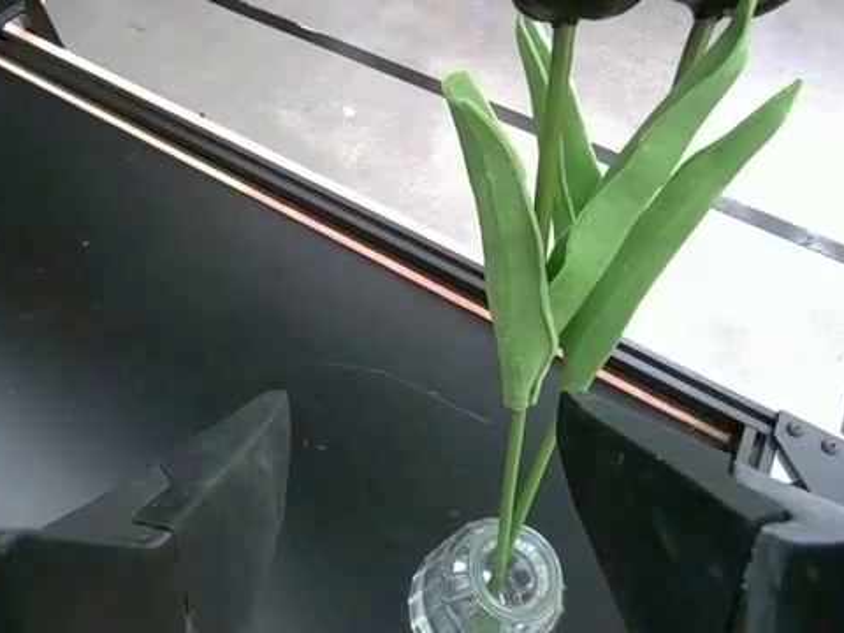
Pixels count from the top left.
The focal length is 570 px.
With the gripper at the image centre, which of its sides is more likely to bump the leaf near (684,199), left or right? Right
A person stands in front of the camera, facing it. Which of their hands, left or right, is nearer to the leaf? Left
